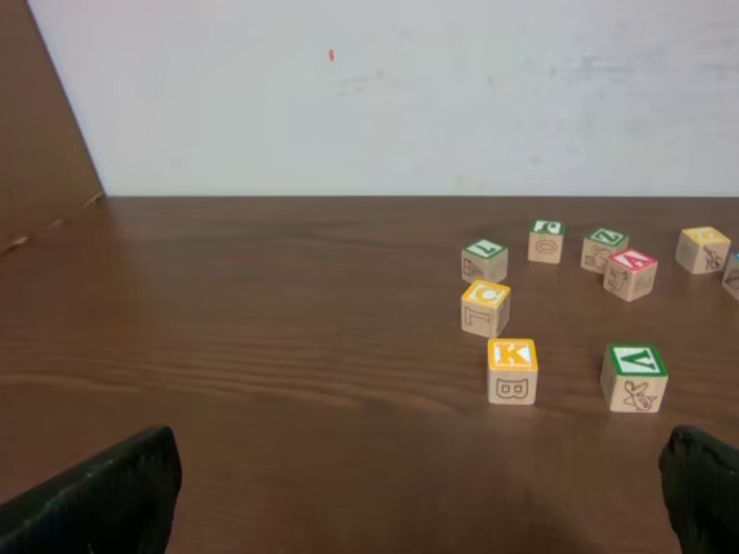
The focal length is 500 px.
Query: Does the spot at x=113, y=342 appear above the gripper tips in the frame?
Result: yes
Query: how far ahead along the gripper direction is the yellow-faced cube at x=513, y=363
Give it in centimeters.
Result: 18.5 cm
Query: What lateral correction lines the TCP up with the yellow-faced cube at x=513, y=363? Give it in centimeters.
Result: 6.1 cm to the right
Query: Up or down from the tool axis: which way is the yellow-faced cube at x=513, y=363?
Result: down
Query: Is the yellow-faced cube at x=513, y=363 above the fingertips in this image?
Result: yes
